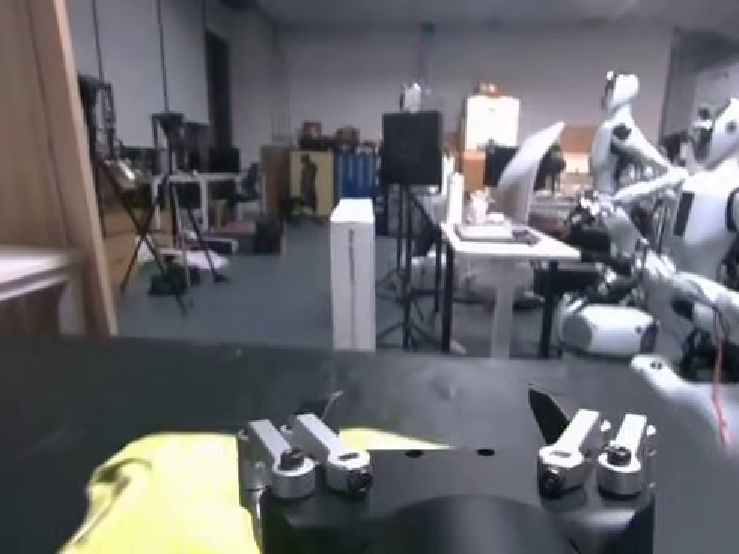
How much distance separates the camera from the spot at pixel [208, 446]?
Looks like 40.1 cm.

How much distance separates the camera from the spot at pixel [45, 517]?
Looks like 36.6 cm.

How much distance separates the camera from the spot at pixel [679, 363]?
Looks like 188.1 cm.

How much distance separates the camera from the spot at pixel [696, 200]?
Looks like 161.1 cm.

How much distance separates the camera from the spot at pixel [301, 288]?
Looks like 403.5 cm.

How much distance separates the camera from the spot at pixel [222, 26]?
Looks like 711.1 cm.

